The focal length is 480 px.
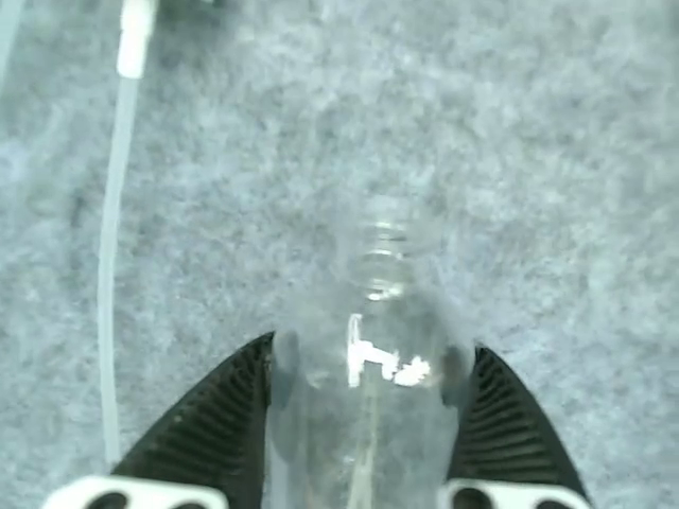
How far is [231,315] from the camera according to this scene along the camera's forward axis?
119 millimetres

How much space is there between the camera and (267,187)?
10.7 cm

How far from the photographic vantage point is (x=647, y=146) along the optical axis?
0.335ft

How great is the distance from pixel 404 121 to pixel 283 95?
0.026 meters

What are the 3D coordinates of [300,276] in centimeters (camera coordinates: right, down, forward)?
(-1.2, 0.5, 11.4)

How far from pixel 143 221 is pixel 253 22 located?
50 millimetres

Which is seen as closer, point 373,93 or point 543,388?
point 373,93

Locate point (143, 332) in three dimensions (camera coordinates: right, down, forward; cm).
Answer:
(-5.3, 2.0, 12.1)

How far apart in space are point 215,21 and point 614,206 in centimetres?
9.4

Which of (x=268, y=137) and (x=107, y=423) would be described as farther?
(x=107, y=423)

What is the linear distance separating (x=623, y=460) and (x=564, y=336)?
4.5 centimetres

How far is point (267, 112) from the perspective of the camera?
102 mm

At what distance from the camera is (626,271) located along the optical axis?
11.2 centimetres

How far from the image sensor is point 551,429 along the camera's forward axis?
0.089 meters

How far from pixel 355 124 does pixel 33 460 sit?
0.431 feet

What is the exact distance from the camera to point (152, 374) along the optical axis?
0.411 feet

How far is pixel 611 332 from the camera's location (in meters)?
0.118

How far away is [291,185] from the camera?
0.107m

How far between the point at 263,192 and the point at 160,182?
0.023 meters

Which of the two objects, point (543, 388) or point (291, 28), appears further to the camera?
point (543, 388)

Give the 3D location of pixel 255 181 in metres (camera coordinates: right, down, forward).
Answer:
(-0.022, -0.016, 0.107)
